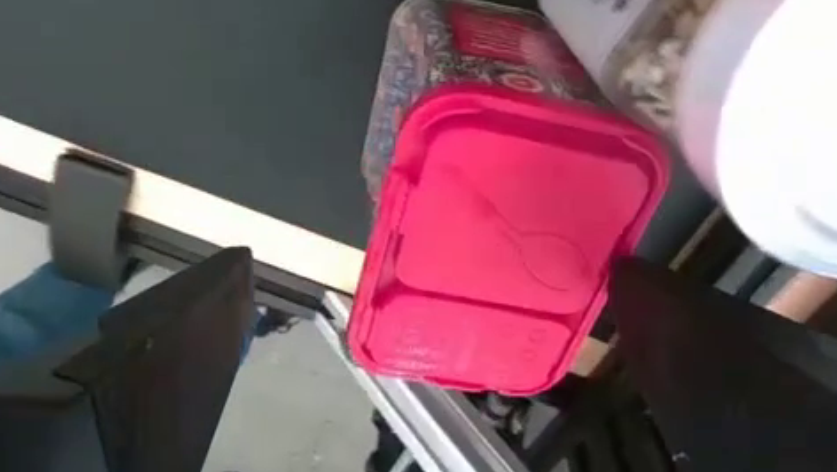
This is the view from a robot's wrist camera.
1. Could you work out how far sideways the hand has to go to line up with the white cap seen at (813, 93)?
0.035 meters right
